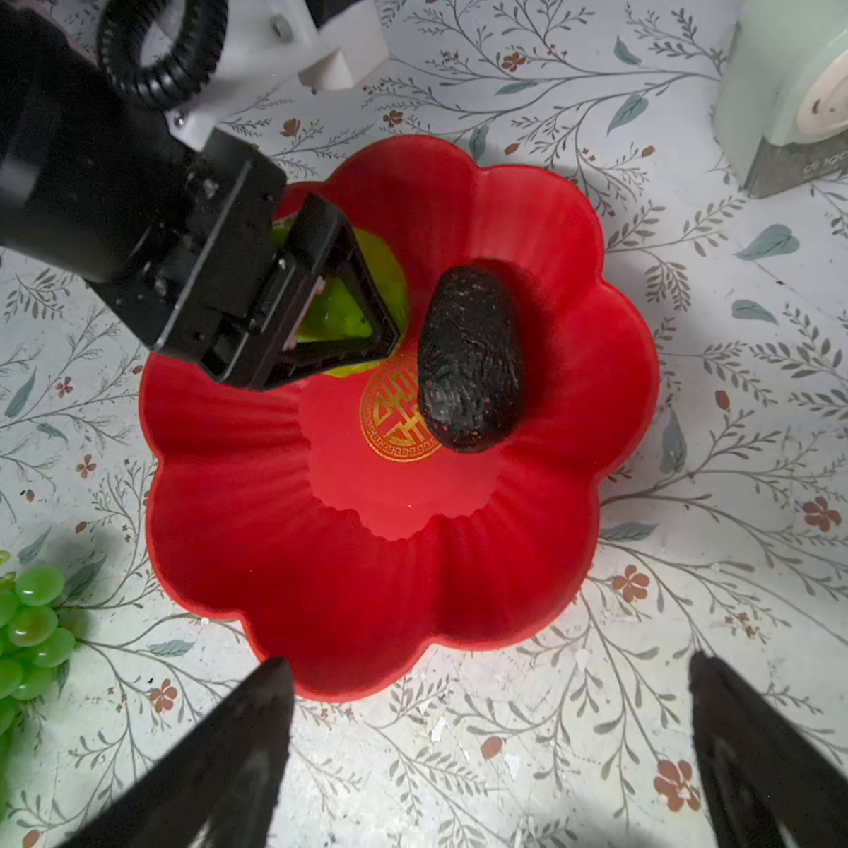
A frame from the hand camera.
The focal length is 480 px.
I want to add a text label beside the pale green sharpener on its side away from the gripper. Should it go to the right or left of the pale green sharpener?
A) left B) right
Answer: B
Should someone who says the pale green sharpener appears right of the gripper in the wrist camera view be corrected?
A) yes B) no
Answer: B
